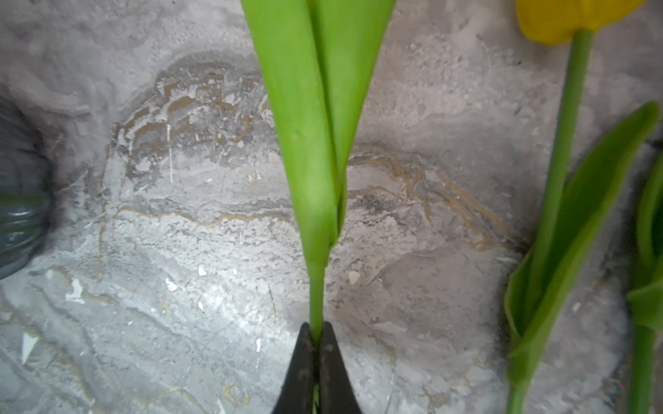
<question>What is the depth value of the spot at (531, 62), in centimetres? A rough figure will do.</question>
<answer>It's roughly 9 cm from the lens.</answer>
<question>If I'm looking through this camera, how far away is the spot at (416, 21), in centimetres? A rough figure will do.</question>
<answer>Roughly 10 cm from the viewpoint.</answer>
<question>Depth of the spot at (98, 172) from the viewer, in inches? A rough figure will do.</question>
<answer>It's 5 in away.</answer>
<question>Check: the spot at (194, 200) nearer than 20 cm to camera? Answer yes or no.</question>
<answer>yes</answer>
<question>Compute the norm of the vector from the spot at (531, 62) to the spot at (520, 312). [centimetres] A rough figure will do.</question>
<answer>Around 9 cm.</answer>
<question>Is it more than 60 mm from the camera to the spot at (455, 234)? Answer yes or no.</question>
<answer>yes</answer>
